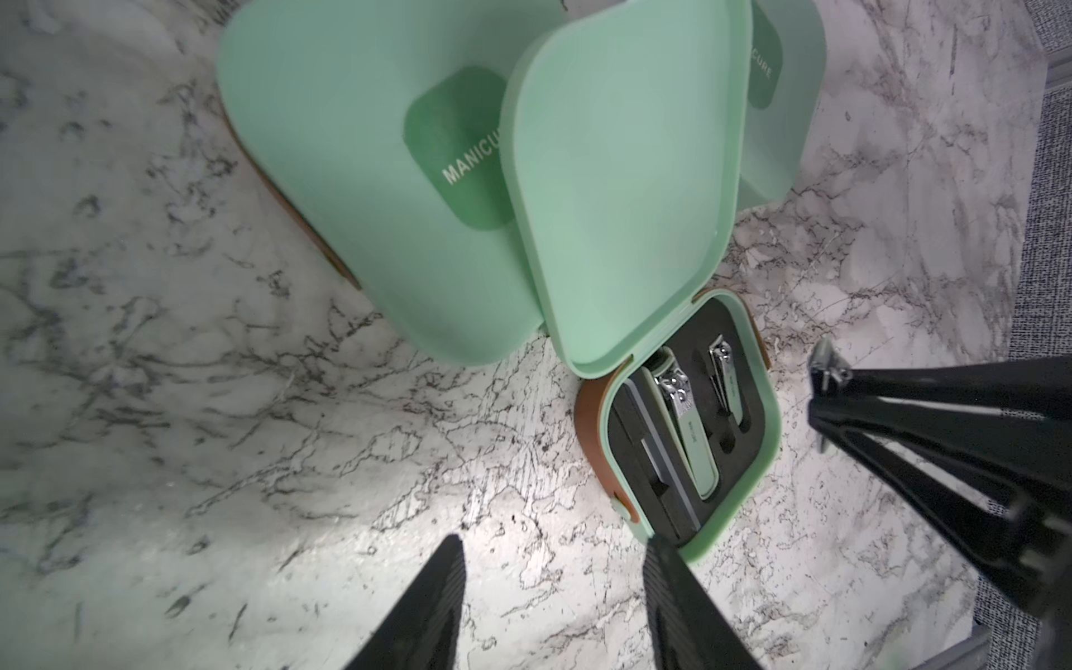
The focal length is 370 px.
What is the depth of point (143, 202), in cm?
9.9
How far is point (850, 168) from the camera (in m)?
0.266
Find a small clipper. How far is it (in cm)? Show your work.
Location: (720, 352)
Edges: (717, 338), (731, 416)
Size in pixels = sqrt((731 - 717)**2 + (416 - 338)**2) = 79 px
True size ~ 4.1 cm
Distance from the camera = focal length * true size / size in pixels = 370 * 4.1 / 79 = 19.2 cm
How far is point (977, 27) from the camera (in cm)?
36.0
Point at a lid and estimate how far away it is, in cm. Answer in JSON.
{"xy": [623, 105], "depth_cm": 10.5}
